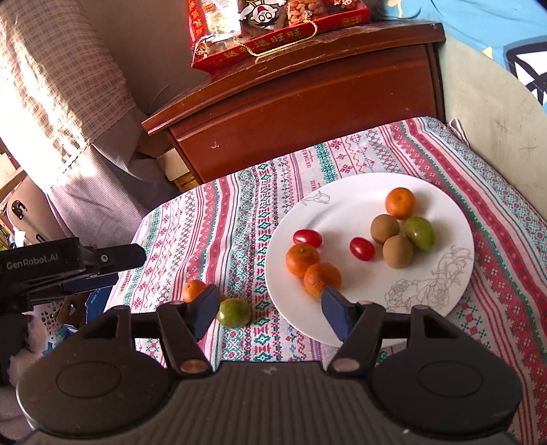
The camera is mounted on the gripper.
What distance separates pixel <112, 293> from the camera?
=> 34.8cm.
Which is closer to where the photo was taken from, pixel <259, 310> or pixel <327, 133>?
=> Pixel <259, 310>.
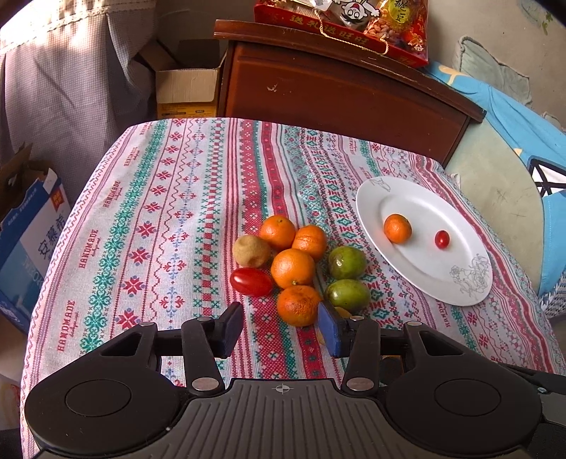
What distance separates pixel <123, 288> from the camera?
=> 16.6cm.
Which is closer to where the photo was taken from, pixel <365, 248> or pixel <339, 271>?
=> Pixel <339, 271>.
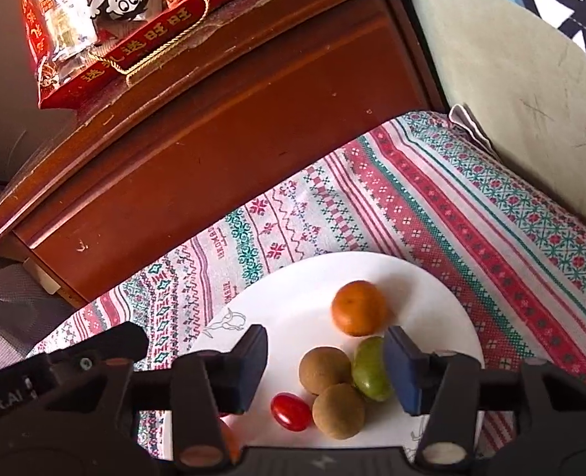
What distance separates pixel <9, 330> from the camera?
=> 52.5cm.
Which is closer to where the photo was taken from, pixel <253, 421> or pixel <307, 288>?
=> Pixel <253, 421>.
